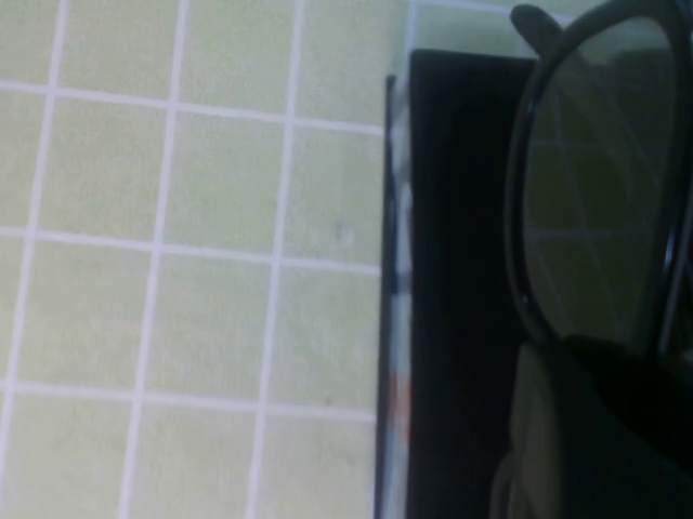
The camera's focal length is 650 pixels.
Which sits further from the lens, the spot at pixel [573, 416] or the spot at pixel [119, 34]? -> The spot at pixel [119, 34]
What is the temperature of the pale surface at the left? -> The temperature of the surface cannot be determined from the photo.
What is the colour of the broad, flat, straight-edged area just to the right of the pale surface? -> The broad, flat area is black.
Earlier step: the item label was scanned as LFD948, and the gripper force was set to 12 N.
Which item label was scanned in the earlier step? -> The item label scanned in the earlier step was LFD948.
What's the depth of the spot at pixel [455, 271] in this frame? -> 200 millimeters
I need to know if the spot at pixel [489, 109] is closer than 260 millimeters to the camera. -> Yes
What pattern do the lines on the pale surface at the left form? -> The lines form a grid of roughly square cells.
